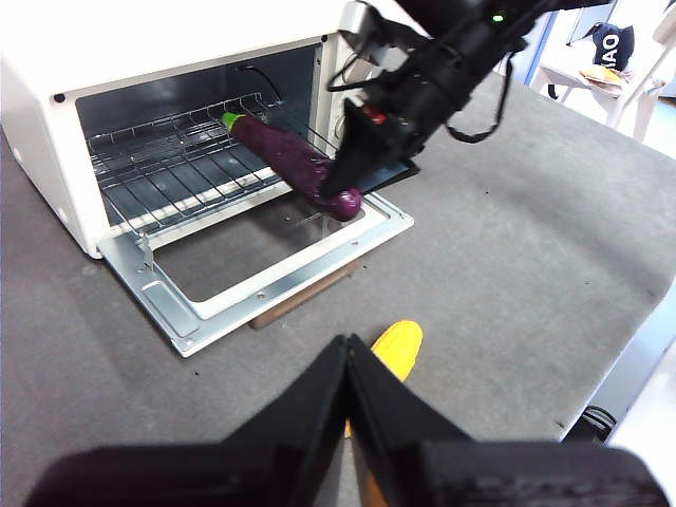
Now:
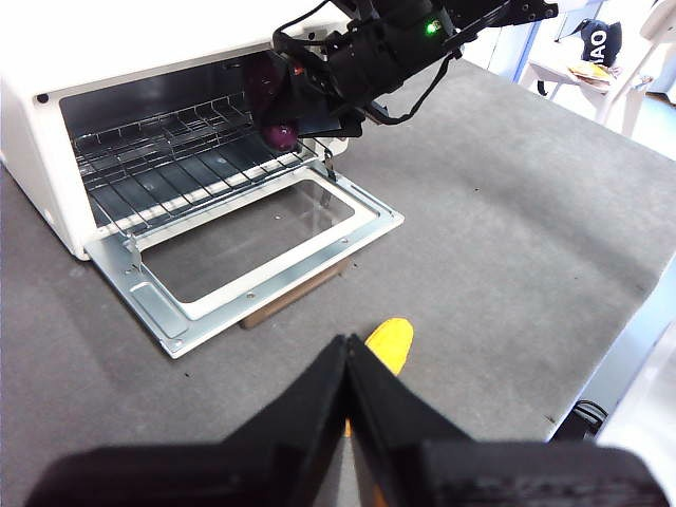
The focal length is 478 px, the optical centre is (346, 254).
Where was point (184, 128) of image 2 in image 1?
[197, 128]
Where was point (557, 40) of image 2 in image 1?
[568, 44]
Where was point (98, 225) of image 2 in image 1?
[111, 224]
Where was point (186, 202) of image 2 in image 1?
[198, 202]
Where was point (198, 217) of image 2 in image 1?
[209, 217]
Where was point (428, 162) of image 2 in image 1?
[438, 164]
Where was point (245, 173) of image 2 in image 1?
[256, 174]
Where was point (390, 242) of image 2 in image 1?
[399, 244]
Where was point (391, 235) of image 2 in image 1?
[401, 237]
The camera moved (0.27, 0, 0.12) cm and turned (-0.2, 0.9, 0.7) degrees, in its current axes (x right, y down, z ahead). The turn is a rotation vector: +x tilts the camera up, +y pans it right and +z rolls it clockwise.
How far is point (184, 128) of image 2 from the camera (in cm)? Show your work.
Match in image 1: (197, 128)
Lens distortion: small
Corrected for the turn = (197, 128) rotated by (0.2, -0.9, -0.7) degrees = (187, 127)
Parallax in x = 187 - 184 = 3 px, too small to triangulate
Depth by eye ≈ 63.7 cm
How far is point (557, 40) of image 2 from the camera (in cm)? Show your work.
Match in image 1: (568, 44)
Lens distortion: small
Corrected for the turn = (568, 44) rotated by (0.2, -0.9, -0.7) degrees = (557, 41)
Parallax in y = 41 - 40 = 1 px, too small to triangulate
Depth by eye ≈ 214.2 cm
